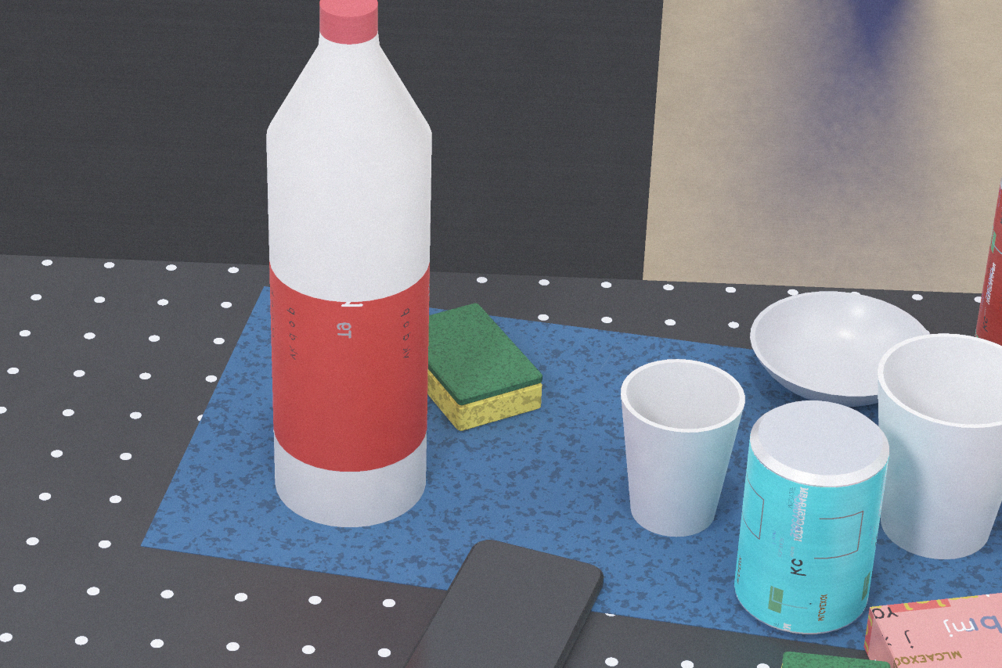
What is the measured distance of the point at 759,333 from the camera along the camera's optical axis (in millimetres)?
1592

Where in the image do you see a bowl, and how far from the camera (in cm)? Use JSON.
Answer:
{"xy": [830, 343], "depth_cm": 161.8}

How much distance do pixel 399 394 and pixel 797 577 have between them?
0.790 feet

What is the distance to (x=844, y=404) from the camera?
1.545m

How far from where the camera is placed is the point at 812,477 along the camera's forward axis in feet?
4.376

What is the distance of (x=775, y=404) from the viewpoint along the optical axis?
1.571 m

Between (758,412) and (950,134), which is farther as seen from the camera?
(950,134)

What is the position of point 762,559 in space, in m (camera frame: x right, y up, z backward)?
(0.140, -0.121, -1.377)

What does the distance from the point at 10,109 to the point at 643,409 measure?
4.778 feet

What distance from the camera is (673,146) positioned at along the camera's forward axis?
335.8cm

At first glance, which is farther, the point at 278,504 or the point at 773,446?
the point at 278,504

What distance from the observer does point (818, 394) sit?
1.539 m

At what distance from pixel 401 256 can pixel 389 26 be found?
1352 mm

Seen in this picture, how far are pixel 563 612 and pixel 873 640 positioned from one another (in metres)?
0.167

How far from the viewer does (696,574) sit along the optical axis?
1435 mm

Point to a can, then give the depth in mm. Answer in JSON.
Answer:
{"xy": [810, 516], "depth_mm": 1345}

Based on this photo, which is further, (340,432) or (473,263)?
(473,263)

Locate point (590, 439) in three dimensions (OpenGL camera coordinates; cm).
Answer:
(5.4, -6.3, -153.6)

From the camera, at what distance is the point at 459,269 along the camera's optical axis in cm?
286.0
